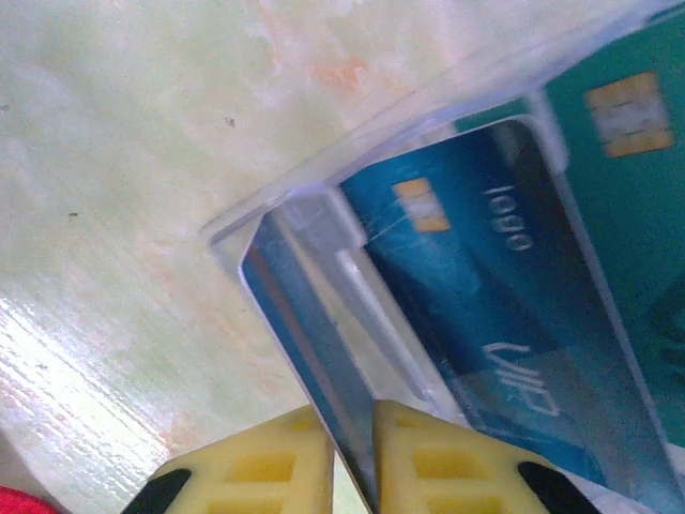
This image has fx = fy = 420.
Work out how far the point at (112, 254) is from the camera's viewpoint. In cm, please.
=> around 11.2 centimeters
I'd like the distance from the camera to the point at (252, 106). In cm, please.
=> around 11.3 centimeters
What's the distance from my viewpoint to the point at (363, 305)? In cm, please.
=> around 12.8 centimeters
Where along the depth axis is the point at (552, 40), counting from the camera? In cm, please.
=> around 12.8 centimeters
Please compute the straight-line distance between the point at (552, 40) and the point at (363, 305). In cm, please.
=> around 10.1 centimeters
